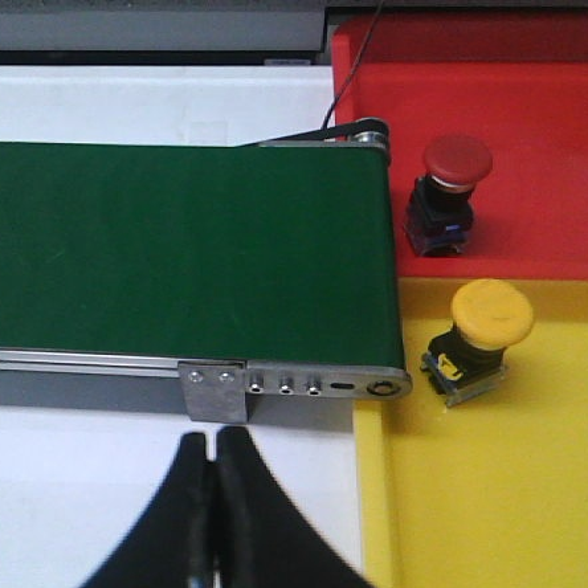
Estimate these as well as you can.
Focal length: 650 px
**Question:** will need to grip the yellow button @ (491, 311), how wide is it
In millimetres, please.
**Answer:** Approximately 36 mm

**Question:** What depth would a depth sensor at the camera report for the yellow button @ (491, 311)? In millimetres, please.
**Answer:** Approximately 317 mm

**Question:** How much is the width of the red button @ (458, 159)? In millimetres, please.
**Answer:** Approximately 37 mm

